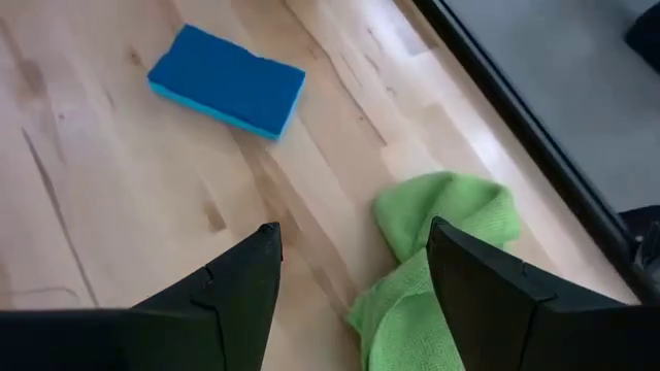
Estimate the extra distance from the camera to the point at x=570, y=169 compared with the green cloth at x=408, y=299.
11.0 centimetres
I want the depth gap: how far behind the point at x=150, y=130 is the point at x=636, y=43?
161.1 centimetres
Tell me if the point at x=231, y=319 is farther away than the point at x=607, y=172.
No
what depth is the point at x=237, y=235 at
23.3 centimetres
How far is the point at x=252, y=157 from me, looking through this camera?
25.5 centimetres
